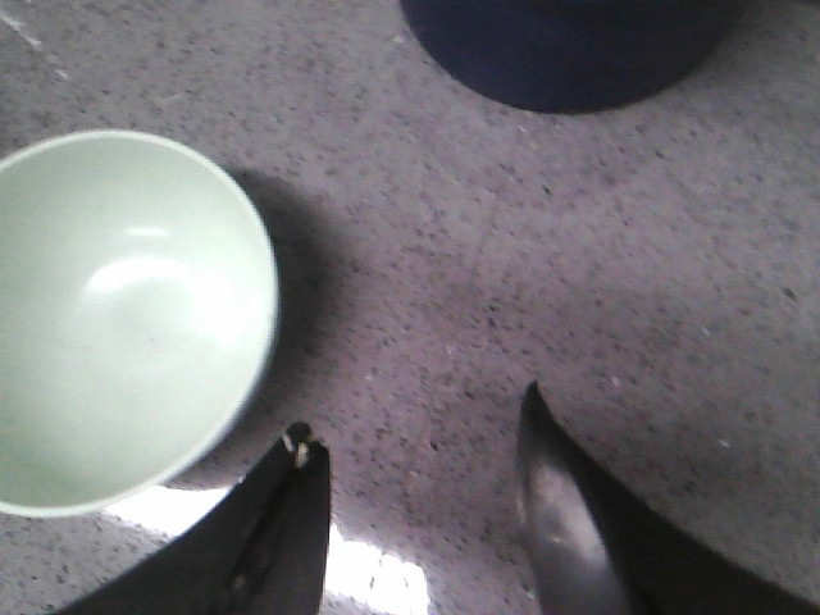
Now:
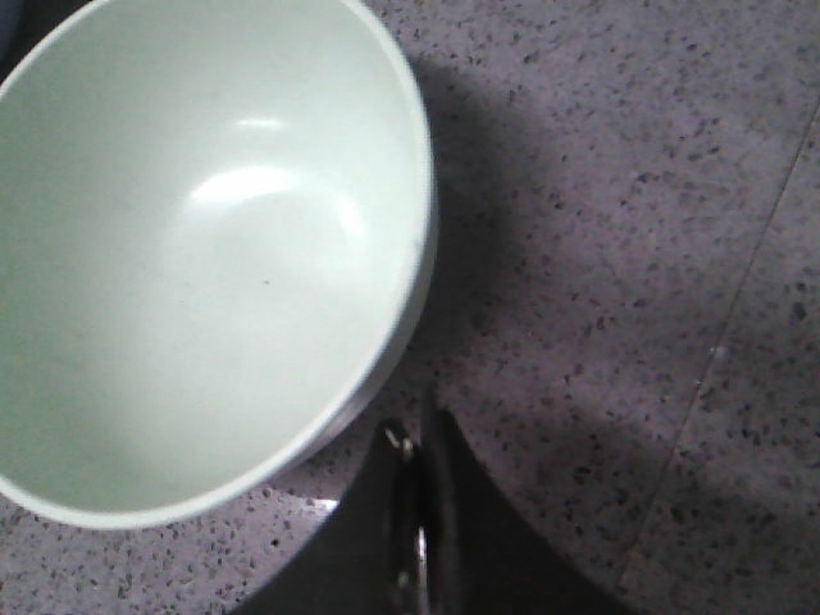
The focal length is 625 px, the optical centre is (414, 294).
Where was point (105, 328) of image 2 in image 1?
[25, 384]
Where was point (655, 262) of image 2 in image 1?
[414, 301]
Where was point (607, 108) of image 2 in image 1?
[380, 205]
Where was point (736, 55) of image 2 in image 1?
[451, 172]
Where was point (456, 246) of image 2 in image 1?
[291, 300]
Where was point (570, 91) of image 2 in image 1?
[357, 194]
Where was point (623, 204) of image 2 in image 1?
[393, 266]
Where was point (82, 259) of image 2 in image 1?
[1, 334]
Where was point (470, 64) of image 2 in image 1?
[290, 176]
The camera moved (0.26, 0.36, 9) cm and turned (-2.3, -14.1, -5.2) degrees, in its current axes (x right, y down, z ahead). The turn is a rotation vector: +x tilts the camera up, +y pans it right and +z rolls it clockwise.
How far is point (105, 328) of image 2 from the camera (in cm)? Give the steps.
Same point in image 1: (25, 384)
Lens distortion: small
With the camera's turn undone = (25, 384) rotated by (2.3, 14.1, 5.2) degrees = (210, 325)
Parallax in x = 210 - 105 = 105 px
Pixels from centre = 210 - 414 = -204 px
Depth = (focal length · move right - pixels from centre · move ahead) / parallax = (625 · 0.26 - (-204) · 9) / 105 = (162.5 - (-1836)) / 105 = 1998.5 / 105 = 19.0 cm
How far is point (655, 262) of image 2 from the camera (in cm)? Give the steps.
Same point in image 1: (414, 301)
Lens distortion: small
With the camera's turn undone = (414, 301) rotated by (2.3, 14.1, 5.2) degrees = (571, 283)
Parallax in x = 571 - 655 = -84 px
Pixels from centre = 571 - 414 = 157 px
Depth = (focal length · move right - pixels from centre · move ahead) / parallax = (625 · 0.26 - 157 · 9) / (-84) = (162.5 - 1413) / (-84) = -1250.5 / (-84) = 14.9 cm
